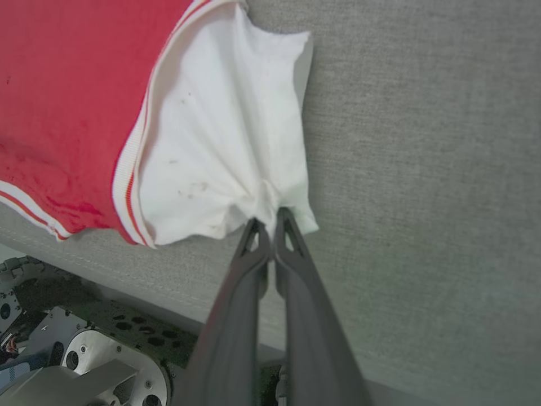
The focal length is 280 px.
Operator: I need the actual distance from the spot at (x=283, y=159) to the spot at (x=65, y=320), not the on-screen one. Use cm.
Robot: 49.5 cm
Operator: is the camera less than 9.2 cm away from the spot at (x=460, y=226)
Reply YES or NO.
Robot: NO
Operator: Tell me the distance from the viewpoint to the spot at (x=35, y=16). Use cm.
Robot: 18.7 cm
